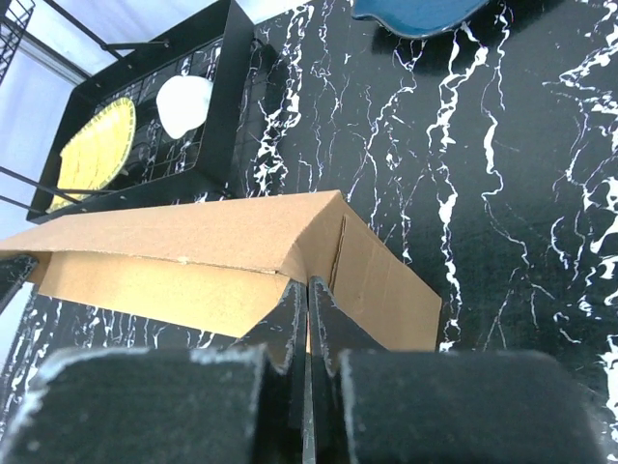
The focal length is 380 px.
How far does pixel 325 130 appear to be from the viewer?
0.437m

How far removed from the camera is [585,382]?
0.245 metres

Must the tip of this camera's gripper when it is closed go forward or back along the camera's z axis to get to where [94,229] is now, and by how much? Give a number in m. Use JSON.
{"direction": "forward", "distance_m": 0.086}

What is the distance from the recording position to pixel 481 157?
1.090 feet

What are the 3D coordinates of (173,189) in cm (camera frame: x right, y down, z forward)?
(-17.2, -5.7, 46.4)

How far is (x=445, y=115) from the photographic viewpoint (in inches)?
14.34

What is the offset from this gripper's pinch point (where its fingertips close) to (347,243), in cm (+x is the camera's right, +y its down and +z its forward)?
(1.7, -1.6, 2.1)

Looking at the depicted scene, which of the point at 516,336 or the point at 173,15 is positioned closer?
the point at 516,336

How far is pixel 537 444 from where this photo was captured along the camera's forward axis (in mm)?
29

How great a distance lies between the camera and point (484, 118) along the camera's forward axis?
343 mm

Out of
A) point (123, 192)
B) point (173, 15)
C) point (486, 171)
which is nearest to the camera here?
point (486, 171)

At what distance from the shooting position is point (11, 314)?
660 mm

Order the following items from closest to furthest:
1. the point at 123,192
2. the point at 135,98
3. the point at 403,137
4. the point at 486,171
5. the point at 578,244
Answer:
1. the point at 578,244
2. the point at 486,171
3. the point at 403,137
4. the point at 123,192
5. the point at 135,98

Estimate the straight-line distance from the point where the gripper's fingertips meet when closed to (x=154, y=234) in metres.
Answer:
0.091

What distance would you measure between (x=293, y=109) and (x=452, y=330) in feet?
1.065

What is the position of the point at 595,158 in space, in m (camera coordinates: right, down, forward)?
(0.216, -0.060, 0.286)

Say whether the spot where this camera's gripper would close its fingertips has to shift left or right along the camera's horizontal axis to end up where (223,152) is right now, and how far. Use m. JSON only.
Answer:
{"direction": "left", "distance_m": 0.105}

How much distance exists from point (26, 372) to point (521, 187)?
0.731 metres

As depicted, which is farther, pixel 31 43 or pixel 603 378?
pixel 31 43

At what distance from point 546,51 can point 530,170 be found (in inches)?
4.65

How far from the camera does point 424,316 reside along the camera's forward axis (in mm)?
271

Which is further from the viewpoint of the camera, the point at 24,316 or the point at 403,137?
the point at 24,316

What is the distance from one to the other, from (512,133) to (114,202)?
0.484 m

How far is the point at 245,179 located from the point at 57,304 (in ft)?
1.316

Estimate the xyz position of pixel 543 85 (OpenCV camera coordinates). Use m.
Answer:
(0.200, -0.131, 0.325)

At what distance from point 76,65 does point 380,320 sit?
2.760ft

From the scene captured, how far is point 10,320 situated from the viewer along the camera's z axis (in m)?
0.657
